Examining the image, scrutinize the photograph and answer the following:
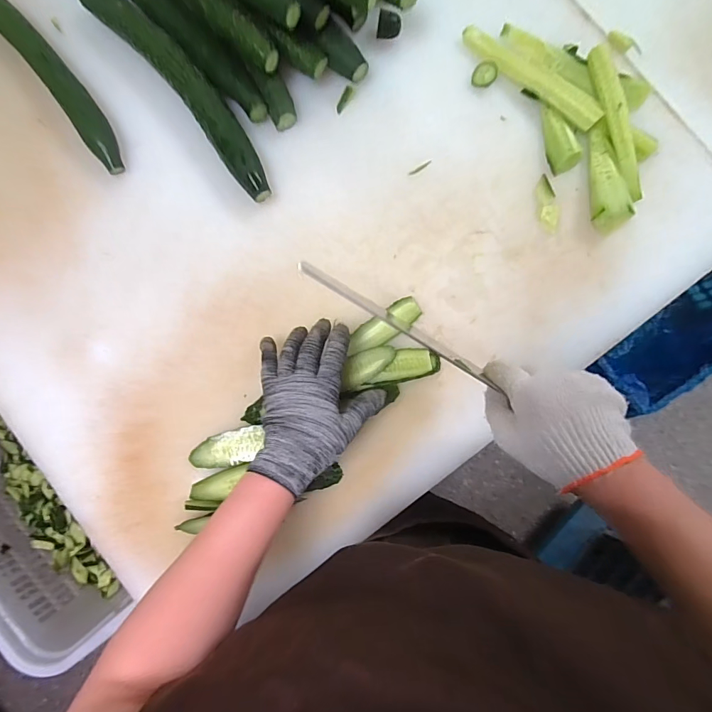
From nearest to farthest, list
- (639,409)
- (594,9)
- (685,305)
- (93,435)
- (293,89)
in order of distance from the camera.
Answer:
(93,435)
(293,89)
(594,9)
(639,409)
(685,305)

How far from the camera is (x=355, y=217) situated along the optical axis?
492 millimetres

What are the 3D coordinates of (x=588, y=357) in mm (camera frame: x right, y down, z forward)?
(254, 4, 483)

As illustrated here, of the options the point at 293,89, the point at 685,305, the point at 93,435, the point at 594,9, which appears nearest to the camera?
the point at 93,435

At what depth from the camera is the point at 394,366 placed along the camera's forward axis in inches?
17.61

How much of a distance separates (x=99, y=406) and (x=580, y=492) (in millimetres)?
473

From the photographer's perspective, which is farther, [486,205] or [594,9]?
[594,9]

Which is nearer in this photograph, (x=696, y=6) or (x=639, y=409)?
(x=696, y=6)

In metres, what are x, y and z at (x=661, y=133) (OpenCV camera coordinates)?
(0.344, -0.249, 0.530)

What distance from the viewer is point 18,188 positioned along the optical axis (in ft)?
1.539

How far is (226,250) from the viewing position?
1.573 ft

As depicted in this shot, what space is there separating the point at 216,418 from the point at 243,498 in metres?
0.143

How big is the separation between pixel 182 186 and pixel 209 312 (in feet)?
0.505

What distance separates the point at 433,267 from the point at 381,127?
0.173 meters

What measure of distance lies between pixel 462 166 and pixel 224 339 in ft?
1.107

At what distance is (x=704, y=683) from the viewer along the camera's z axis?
167mm

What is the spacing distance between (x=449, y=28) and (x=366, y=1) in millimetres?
147

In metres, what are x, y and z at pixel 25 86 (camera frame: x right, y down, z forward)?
(-0.386, -0.310, 0.476)

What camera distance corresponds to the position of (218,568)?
28.1 cm

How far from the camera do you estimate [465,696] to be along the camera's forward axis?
0.155 metres

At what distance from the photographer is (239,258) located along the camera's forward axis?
47.8cm

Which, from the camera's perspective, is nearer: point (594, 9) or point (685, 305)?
point (594, 9)

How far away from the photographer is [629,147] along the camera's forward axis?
1.619 ft
